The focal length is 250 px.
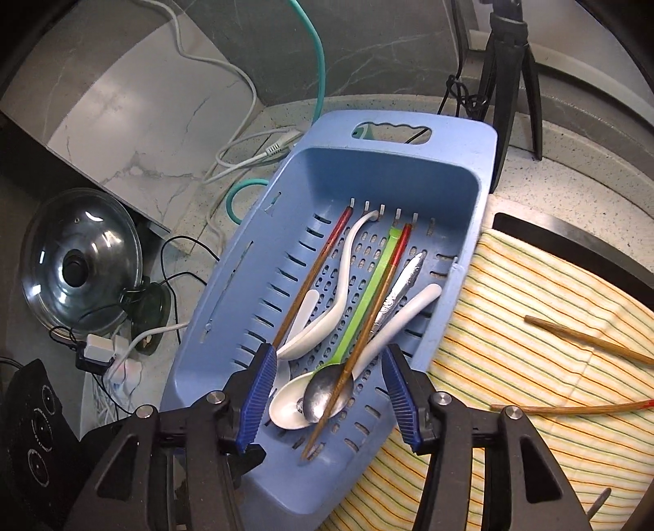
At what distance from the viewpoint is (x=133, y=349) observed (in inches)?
13.47

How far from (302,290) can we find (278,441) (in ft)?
0.467

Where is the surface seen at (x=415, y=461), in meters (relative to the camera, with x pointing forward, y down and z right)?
(0.131, 0.118, 0.057)

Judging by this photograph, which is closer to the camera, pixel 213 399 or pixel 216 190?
pixel 213 399

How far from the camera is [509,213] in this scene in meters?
0.192

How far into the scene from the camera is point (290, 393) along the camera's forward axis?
188mm

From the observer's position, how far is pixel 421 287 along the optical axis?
0.198 metres

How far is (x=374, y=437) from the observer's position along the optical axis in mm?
110

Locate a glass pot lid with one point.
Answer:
(81, 262)

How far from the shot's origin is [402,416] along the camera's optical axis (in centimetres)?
8.0

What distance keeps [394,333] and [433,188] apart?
0.383ft

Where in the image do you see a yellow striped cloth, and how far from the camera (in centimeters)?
[530, 331], 12.9 centimeters

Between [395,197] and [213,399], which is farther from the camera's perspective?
[395,197]

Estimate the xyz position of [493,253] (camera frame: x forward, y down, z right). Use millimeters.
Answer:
(154, -22, 119)

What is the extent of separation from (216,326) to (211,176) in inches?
10.93

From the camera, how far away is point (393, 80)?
0.757 ft

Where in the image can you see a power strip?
(98,349)

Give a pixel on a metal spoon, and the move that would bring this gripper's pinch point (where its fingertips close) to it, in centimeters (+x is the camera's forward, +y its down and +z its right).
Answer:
(317, 397), offset (4.4, 4.7, -0.9)

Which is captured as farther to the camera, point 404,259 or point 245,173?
point 245,173

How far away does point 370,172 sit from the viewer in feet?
0.655

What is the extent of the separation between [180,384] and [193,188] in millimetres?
303
